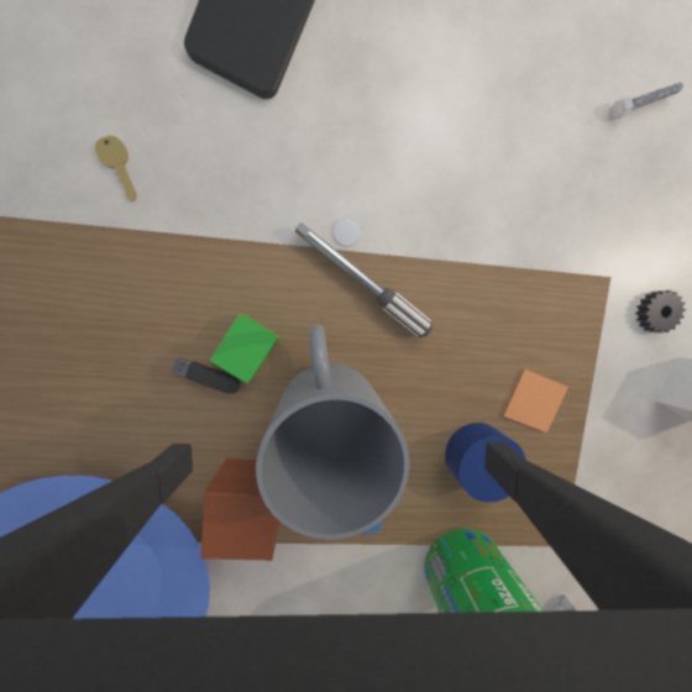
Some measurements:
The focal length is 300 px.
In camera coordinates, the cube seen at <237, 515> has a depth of 217 millimeters.
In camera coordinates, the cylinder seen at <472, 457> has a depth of 250 millimeters.
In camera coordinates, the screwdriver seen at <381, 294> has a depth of 244 millimeters.
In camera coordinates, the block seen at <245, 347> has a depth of 235 millimeters.
